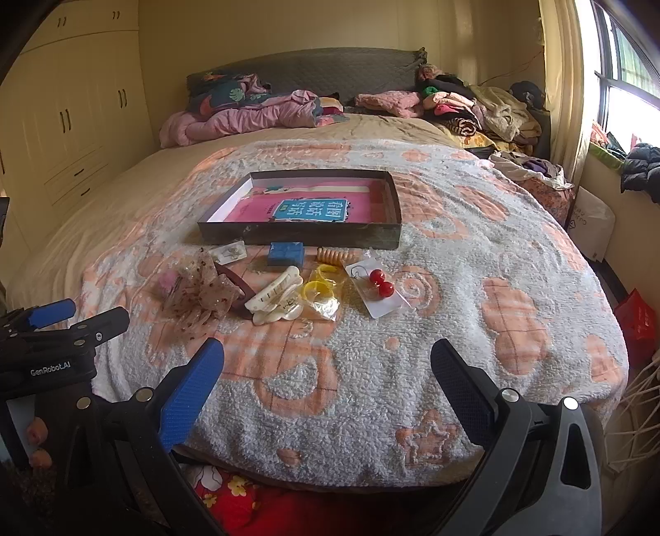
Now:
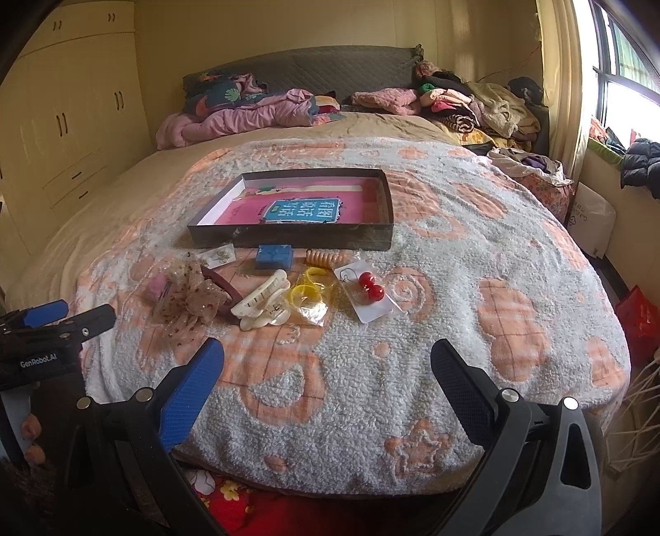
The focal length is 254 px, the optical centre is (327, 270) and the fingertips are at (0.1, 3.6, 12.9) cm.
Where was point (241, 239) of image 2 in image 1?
[252, 236]
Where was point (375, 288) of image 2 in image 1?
[385, 284]
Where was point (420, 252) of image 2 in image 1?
[426, 252]
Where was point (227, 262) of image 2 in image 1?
[239, 258]
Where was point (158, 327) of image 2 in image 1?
[169, 321]
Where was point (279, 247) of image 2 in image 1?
[290, 244]
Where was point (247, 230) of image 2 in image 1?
[257, 228]
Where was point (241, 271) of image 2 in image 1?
[252, 267]
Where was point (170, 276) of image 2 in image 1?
[180, 271]
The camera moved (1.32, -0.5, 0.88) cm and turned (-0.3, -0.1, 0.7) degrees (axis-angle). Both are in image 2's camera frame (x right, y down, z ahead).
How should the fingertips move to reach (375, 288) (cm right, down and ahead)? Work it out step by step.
Same point in image 1: (385, 284)
Lens distortion: small
Corrected for the turn = (385, 284) rotated by (0.3, 0.1, -0.7) degrees = (386, 282)
Parallax in x = 386 - 375 = 11 px
Pixels from centre = 386 - 327 = 59 px
Depth = (focal length * move right - pixels from centre * move ahead) / parallax = (254 * 1.32 - 59 * 0.88) / 11 = (335.28 - 51.92) / 11 = 283.36 / 11 = 25.8 cm
Right of the camera = (x - centre x) * depth / focal length = (375 - 327) * 25.8 / 254 = 4.9 cm
Down from the camera = (y - centre y) * depth / focal length = (288 - 270) * 25.8 / 254 = 1.8 cm
Offset = (right, down, depth) - fingertips = (4.9, 1.8, 25.8) - (0.1, 3.6, 12.9) = (4.8, -1.8, 12.9) cm
Between the fingers? no
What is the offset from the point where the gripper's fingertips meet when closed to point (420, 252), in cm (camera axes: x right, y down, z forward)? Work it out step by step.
Same point in image 1: (426, 252)
Lens distortion: small
Corrected for the turn = (426, 252) rotated by (0.3, 0.1, -0.7) degrees = (426, 249)
Parallax in x = 426 - 420 = 6 px, too small to triangulate
Depth by eye ~ 31.0 cm
Right of the camera ~ 11.8 cm
Down from the camera ~ -2.3 cm
Offset = (right, down, depth) - fingertips = (11.8, -2.3, 31.0) - (0.1, 3.6, 12.9) = (11.7, -5.9, 18.1) cm
Between the fingers? no
